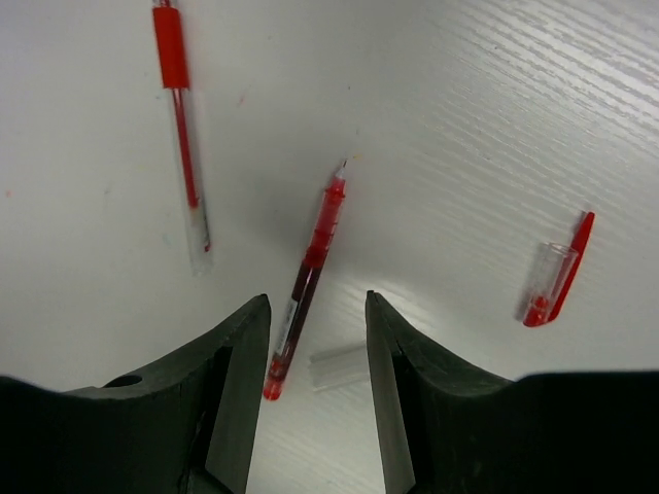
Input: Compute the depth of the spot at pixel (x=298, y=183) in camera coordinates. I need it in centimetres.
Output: around 17.4 centimetres
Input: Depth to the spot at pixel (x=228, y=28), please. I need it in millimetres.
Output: around 159 millimetres
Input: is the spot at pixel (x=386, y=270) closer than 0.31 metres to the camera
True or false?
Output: true
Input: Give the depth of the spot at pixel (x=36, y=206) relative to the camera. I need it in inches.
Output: around 7.9 inches
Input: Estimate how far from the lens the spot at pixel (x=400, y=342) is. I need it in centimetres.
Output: around 9.6 centimetres
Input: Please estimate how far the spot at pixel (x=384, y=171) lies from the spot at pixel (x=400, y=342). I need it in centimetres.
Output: around 8.8 centimetres
